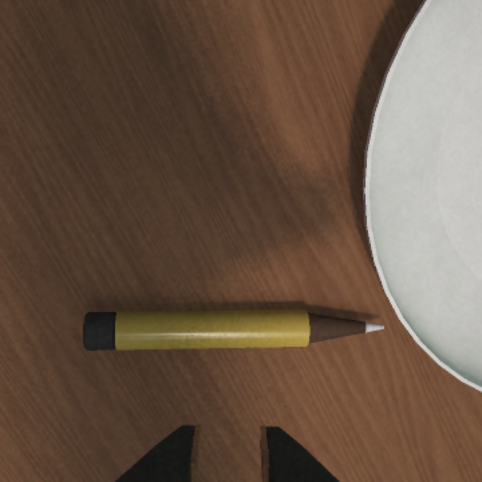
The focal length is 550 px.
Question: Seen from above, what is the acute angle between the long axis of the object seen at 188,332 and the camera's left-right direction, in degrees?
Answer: Roughly 2 degrees

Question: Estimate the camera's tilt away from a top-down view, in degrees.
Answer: Roughly 17 degrees

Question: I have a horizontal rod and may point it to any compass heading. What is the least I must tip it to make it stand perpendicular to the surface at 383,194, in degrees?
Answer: Roughly 60 degrees

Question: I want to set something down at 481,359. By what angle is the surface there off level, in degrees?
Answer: Roughly 35 degrees

